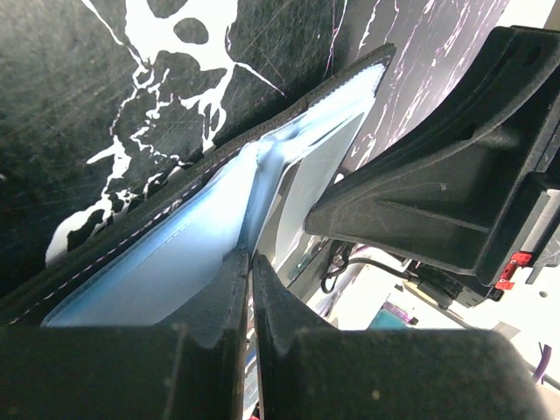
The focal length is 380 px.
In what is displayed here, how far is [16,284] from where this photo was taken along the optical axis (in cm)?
6.8

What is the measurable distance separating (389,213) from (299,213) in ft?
0.141

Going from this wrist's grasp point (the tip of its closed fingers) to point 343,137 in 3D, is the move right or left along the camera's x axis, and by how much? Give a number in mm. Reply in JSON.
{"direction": "right", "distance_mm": 39}

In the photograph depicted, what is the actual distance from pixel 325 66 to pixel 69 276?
10.3 cm

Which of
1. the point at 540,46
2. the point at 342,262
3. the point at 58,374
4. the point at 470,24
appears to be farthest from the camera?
the point at 342,262

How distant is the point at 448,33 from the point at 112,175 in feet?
0.891

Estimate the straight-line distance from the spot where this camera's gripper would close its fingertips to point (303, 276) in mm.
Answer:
199

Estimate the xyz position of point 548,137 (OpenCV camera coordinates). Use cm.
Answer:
(9.9, -2.7, 14.6)

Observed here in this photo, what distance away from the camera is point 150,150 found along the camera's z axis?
0.261ft

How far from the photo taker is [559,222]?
151 millimetres

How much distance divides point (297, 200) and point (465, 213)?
2.99 inches

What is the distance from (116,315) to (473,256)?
15.2cm

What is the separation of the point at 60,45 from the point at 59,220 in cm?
3.2

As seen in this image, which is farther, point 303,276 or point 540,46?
point 303,276

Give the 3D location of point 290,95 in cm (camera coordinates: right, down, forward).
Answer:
(0.3, -3.6, 12.0)

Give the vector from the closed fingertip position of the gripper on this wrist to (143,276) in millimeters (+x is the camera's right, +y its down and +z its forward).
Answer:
(-22, -2, -54)

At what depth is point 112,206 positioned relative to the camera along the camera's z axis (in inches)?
3.10

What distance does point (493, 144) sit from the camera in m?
0.156

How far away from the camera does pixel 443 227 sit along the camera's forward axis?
18.2 cm

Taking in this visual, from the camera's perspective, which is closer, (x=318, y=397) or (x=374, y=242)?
(x=318, y=397)

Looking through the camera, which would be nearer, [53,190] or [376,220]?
[53,190]

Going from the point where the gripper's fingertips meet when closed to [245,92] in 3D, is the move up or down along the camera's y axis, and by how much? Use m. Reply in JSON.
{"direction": "up", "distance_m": 0.050}

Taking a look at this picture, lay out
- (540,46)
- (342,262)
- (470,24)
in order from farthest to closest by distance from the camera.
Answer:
(342,262)
(470,24)
(540,46)

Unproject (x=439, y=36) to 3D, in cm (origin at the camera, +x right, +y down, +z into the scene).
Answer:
(10.2, -11.2, 25.0)

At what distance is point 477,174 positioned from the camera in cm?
16.7

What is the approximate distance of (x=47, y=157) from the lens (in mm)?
59

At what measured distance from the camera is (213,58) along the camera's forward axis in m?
0.080
